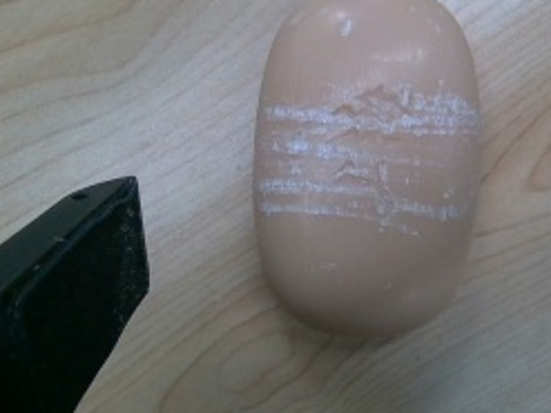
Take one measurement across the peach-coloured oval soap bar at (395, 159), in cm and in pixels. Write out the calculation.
Real span ≈ 5.6 cm
Endpoints: (254, 154), (479, 163)
Span in the image = √((479 - 254)² + (163 - 154)²) = 225 px
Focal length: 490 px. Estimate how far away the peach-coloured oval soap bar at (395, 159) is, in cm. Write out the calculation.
Depth = focal length × real span / span in the image = 490 × 5.6 / 225 = 12.2 cm
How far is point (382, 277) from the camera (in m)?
0.117
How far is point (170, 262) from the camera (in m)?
0.144
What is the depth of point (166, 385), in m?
0.143
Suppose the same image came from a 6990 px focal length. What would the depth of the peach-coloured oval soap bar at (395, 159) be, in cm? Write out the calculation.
Depth = focal length × real span / span in the image = 6990 × 5.6 / 225 = 174.0 cm
